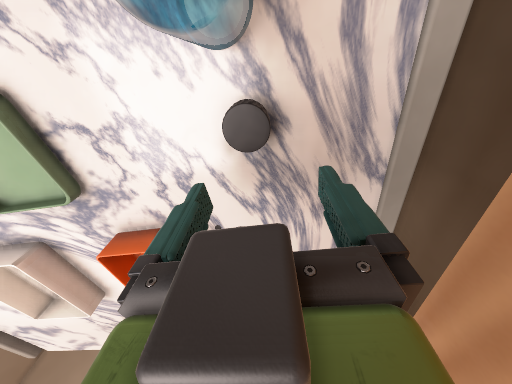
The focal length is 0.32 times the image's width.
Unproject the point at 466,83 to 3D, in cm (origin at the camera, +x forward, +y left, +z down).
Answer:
(72.4, -83.5, -43.1)

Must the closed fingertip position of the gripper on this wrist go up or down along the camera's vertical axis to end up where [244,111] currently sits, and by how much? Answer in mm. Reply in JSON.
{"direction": "up", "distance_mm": 66}

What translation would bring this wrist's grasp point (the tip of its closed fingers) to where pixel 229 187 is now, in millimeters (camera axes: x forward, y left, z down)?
(71, 38, -3)

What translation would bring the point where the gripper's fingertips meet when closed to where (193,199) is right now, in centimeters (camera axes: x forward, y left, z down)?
(-2.2, 5.2, 0.9)

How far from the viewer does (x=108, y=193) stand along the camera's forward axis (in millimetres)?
240

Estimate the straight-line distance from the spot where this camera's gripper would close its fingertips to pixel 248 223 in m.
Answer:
0.116

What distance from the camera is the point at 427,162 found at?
95.7cm

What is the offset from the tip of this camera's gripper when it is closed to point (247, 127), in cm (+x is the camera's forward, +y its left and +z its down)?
(0.6, 1.3, -5.5)

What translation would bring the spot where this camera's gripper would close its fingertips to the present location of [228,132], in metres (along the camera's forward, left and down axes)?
(0.009, 0.030, -0.051)

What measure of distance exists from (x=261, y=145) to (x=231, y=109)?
0.041 m

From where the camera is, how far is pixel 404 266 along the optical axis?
2.74 inches

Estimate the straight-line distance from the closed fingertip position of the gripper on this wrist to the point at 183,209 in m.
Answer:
0.065

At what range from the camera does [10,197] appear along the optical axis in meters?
0.244

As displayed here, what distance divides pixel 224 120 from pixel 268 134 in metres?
0.041

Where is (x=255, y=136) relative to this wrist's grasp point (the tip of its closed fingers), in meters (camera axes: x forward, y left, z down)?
(0.010, 0.005, -0.048)

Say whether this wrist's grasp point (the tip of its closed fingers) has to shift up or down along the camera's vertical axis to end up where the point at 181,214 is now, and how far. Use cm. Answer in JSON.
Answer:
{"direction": "down", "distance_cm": 1.8}

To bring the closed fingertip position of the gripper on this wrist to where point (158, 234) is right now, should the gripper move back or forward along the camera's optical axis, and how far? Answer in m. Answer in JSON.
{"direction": "back", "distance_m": 0.049}

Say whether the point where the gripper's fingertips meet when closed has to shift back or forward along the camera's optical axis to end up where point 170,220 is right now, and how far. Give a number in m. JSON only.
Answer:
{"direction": "back", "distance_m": 0.039}

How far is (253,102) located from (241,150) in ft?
0.143

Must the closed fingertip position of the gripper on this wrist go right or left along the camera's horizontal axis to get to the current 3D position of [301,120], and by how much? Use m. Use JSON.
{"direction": "right", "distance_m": 0.040}
